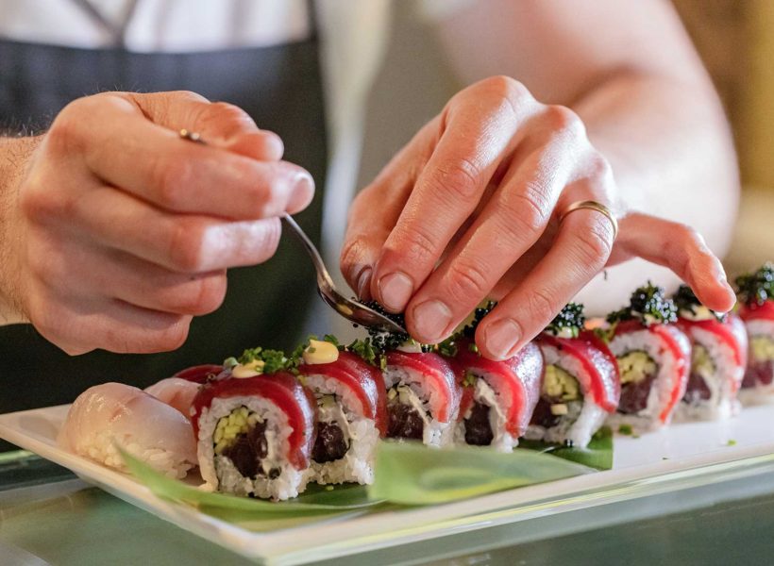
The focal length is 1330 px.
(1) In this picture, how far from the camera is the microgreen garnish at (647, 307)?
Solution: 22.9 inches
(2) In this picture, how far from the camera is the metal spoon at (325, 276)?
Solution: 20.2 inches
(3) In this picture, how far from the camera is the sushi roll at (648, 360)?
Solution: 22.9 inches
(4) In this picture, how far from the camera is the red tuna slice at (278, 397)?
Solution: 18.8 inches
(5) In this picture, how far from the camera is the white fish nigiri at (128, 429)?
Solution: 19.3 inches
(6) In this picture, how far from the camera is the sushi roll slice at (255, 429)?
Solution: 19.0 inches
